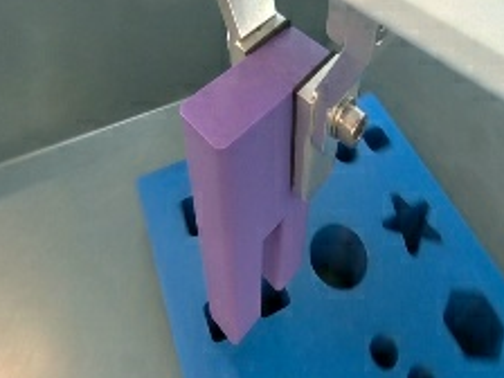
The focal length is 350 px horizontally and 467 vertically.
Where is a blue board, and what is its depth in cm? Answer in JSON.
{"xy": [399, 343], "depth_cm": 22.9}
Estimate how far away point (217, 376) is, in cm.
21.3
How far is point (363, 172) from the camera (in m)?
0.295
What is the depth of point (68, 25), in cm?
31.7
